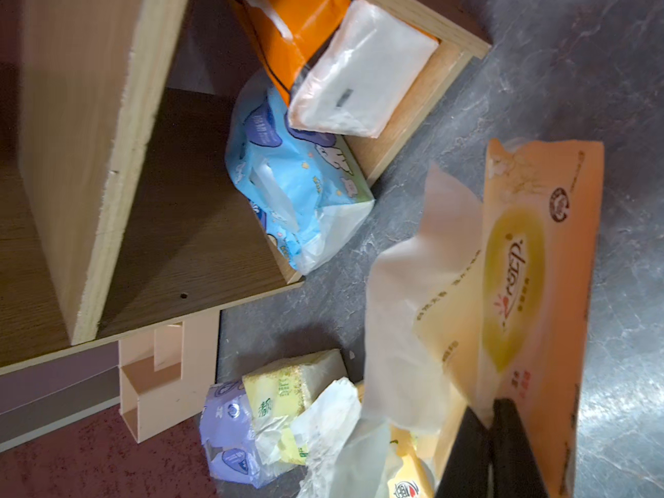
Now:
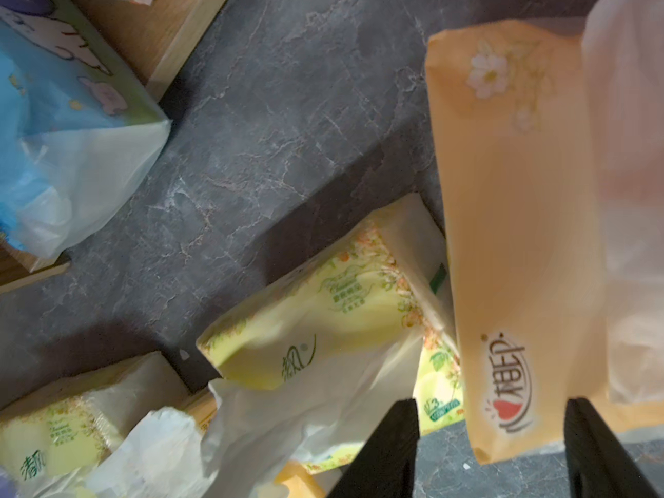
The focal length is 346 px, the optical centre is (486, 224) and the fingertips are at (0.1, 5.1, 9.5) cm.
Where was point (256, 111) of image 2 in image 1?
[419, 194]
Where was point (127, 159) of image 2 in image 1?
[351, 221]
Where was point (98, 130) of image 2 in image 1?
[343, 205]
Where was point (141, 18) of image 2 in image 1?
[371, 144]
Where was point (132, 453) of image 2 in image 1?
[317, 411]
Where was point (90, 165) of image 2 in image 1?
[336, 223]
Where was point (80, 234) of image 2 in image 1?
[320, 263]
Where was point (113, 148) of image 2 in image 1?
[347, 215]
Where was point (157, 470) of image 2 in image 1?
[328, 427]
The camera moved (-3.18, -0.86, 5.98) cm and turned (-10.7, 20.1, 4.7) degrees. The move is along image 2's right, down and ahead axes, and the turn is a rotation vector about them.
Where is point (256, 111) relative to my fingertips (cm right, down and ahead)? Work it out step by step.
Same point in image 1: (419, 194)
Lens distortion: small, but non-square pixels can throw off triangulation
Depth ~ 18.3 cm
Right of the camera ~ -12.2 cm
Down from the camera ~ -5.6 cm
From the fingertips = (right, down, depth) - fingertips = (-12.2, -5.6, 18.3) - (0.1, 5.1, 9.5) = (-12.3, -10.7, 8.8) cm
Between the fingers? no
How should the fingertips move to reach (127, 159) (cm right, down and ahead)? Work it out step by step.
Same point in image 1: (351, 221)
Lens distortion: small
Corrected for the turn = (351, 221) rotated by (10.7, -20.1, -4.7) degrees = (173, 166)
Shift in x = 173 - 127 = 46 px
Pixels from centre = 173 - 486 = -313 px
Depth = (focal length * move right - pixels from centre * move ahead) / shift = (346 * (-3.18) - (-313) * 5.98) / 46 = (-1100.28 - (-1871.74)) / 46 = 771.46 / 46 = 16.8 cm
Right of the camera ~ -17.5 cm
Down from the camera ~ -2.9 cm
From the fingertips = (right, down, depth) - fingertips = (-17.5, -2.9, 16.8) - (0.1, 5.1, 9.5) = (-17.6, -8.0, 7.3) cm
Between the fingers? no
